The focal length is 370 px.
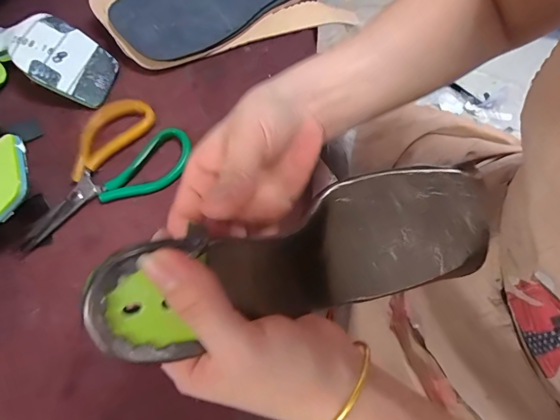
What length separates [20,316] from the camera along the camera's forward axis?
33.5 cm

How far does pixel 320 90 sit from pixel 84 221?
26.8 cm

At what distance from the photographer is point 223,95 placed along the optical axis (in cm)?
44.0

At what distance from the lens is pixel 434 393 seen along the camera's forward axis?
1.133 feet

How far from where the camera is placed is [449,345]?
13.45 inches

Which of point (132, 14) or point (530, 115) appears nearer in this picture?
point (530, 115)

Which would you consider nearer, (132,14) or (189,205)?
(189,205)

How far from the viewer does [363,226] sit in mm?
248

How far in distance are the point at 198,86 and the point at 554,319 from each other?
0.404 meters

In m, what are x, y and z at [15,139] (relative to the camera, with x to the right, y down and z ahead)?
(-0.228, -0.061, 0.321)

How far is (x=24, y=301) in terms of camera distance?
0.341 m

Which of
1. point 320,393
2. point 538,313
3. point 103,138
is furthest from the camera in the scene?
point 103,138

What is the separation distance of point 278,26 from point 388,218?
346 millimetres

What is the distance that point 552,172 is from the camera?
18.8 cm

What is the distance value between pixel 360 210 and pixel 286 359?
4.47 inches

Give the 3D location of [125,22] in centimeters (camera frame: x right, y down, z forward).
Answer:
(-18.0, -21.8, 43.4)

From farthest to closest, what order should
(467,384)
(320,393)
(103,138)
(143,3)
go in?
1. (143,3)
2. (103,138)
3. (467,384)
4. (320,393)

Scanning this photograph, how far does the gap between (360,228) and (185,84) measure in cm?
30.3

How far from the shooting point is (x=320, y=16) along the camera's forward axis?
0.488 m

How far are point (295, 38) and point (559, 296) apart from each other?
41.0 cm

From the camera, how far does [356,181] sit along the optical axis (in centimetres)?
24.8

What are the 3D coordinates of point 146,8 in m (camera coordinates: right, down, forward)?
(-0.159, -0.240, 0.443)

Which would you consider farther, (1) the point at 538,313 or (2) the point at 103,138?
(2) the point at 103,138
